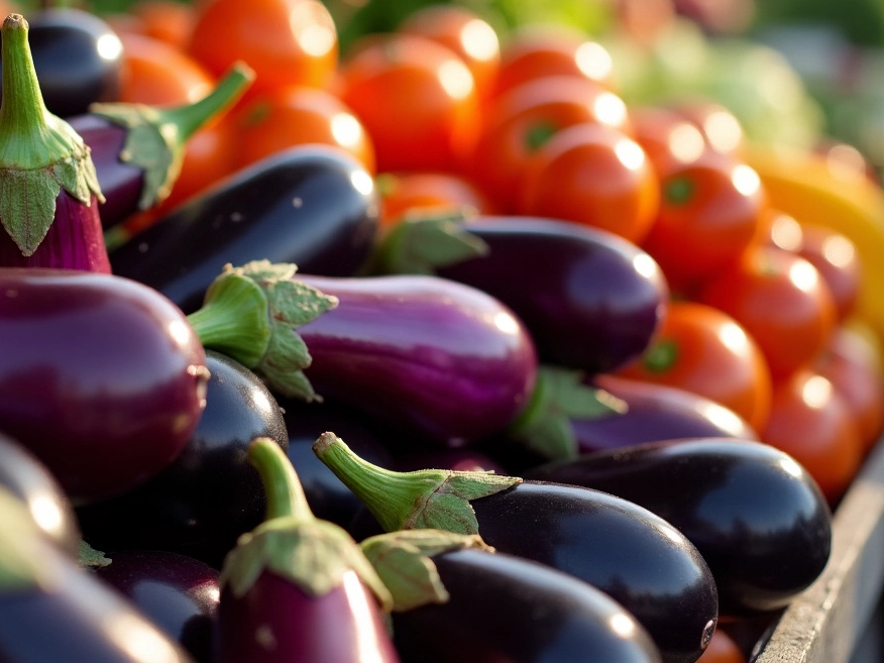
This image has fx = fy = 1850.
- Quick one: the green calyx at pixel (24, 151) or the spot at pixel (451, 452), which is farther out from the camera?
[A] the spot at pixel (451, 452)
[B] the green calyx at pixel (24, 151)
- [A]
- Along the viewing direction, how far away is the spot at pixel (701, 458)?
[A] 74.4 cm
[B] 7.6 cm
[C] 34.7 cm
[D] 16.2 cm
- [A]
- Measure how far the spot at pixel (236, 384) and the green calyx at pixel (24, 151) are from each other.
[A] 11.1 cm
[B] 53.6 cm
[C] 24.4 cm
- [A]
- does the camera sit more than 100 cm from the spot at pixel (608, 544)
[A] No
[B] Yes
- [A]
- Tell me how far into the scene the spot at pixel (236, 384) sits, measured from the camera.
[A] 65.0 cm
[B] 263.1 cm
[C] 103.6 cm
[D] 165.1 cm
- [A]
